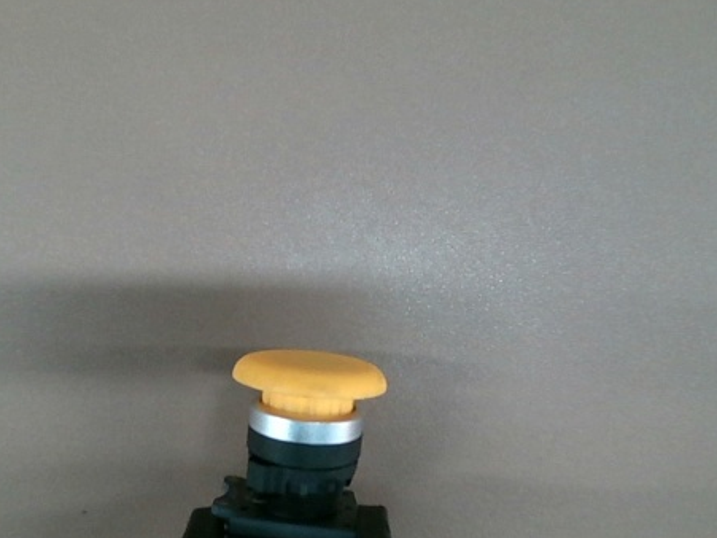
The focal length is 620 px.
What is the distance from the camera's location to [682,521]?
0.19m

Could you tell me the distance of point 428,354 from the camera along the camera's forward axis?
0.19m

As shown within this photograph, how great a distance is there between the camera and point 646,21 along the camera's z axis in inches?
7.82

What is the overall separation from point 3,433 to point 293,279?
100 millimetres

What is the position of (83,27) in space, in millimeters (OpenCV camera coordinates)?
(-82, -72, 185)

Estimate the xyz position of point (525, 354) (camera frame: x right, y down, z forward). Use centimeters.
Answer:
(5.2, 2.7, 19.2)

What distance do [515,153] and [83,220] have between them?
0.13m

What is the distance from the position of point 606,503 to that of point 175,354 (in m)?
0.14

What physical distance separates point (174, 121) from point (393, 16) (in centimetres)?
7.4

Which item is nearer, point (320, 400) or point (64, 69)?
point (320, 400)

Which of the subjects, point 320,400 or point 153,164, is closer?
point 320,400

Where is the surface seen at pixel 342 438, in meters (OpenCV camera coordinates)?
(-0.004, 0.042, 0.149)

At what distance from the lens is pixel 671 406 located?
0.20 meters

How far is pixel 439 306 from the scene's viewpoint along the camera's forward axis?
0.19 meters

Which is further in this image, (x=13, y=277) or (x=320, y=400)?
(x=13, y=277)

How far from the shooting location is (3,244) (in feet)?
0.59

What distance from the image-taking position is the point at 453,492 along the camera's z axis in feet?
0.62

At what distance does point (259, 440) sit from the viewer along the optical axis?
0.15 meters

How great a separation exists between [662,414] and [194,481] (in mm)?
148

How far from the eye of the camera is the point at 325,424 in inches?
5.77

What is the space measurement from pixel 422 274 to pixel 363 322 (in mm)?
23
